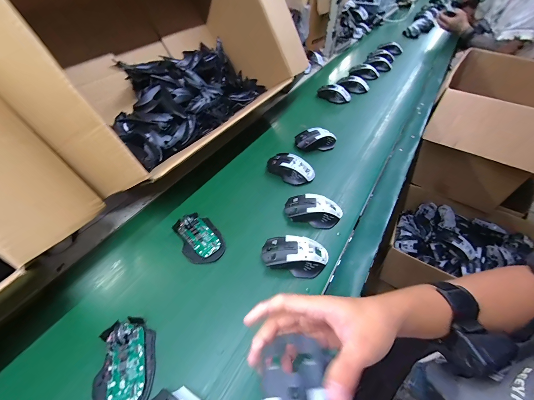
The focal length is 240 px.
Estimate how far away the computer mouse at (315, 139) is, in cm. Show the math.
Endpoints: (294, 140), (336, 138)
Physical span ≈ 11.6 cm
Apparent span = √((336 - 294)² + (140 - 138)²) = 42 px
Distance = focal length · physical span / apparent span = 240 · 11.6 / 42 = 66.3 cm
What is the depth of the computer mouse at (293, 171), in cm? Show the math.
Endpoints: (272, 156), (311, 181)
Physical span ≈ 11.3 cm
Apparent span = √((311 - 272)² + (181 - 156)²) = 46 px
Distance = focal length · physical span / apparent span = 240 · 11.3 / 46 = 59.0 cm
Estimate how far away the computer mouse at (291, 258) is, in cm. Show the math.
Endpoints: (264, 243), (325, 265)
Physical span ≈ 11.6 cm
Apparent span = √((325 - 264)² + (265 - 243)²) = 65 px
Distance = focal length · physical span / apparent span = 240 · 11.6 / 65 = 42.8 cm
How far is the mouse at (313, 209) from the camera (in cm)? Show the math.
Endpoints: (286, 201), (341, 217)
Physical span ≈ 11.9 cm
Apparent span = √((341 - 286)² + (217 - 201)²) = 57 px
Distance = focal length · physical span / apparent span = 240 · 11.9 / 57 = 50.1 cm
